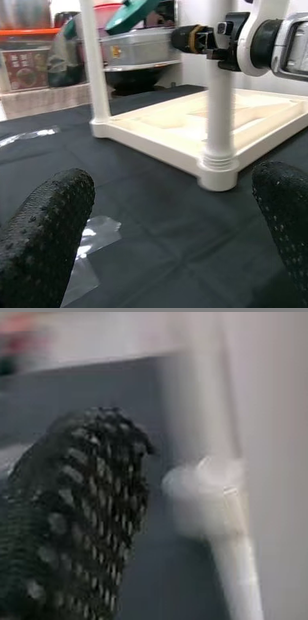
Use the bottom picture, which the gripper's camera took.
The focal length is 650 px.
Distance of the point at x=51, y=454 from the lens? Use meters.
0.082 m
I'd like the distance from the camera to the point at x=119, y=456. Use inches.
3.4 in
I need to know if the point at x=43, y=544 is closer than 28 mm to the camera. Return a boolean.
False
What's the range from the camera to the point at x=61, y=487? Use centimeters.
7.5 cm
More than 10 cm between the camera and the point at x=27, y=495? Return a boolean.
False
